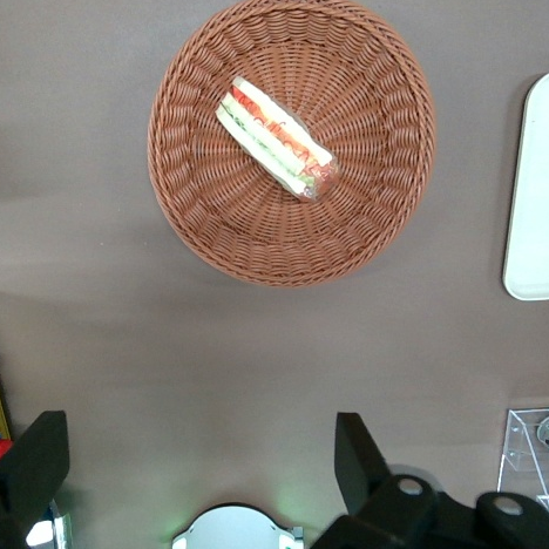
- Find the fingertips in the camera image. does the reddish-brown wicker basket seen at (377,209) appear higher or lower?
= higher
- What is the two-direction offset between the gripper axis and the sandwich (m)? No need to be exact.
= 0.05 right / 0.13 up
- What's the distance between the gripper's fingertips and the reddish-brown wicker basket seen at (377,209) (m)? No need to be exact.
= 0.40
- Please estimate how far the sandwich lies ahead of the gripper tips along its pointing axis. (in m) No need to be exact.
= 0.28
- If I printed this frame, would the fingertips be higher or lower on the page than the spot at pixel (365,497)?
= higher
